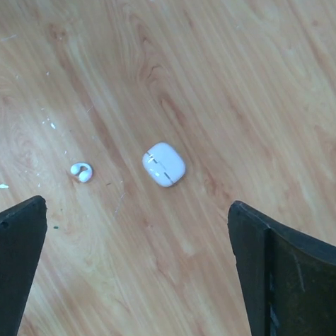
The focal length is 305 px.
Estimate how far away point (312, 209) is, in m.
0.419
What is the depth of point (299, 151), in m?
0.421
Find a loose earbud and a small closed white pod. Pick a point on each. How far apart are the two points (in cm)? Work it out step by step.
Loose earbud: at (81, 171), depth ≈ 39.7 cm
Small closed white pod: at (163, 164), depth ≈ 38.3 cm
Gap across the image ≈ 10.8 cm
Depth gap = 39.7 - 38.3 = 1.4 cm
Straight-line distance = √(gap across the image² + depth gap²) = √(10.8² + 1.4²) = 10.9 cm
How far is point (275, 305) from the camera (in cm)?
9.4
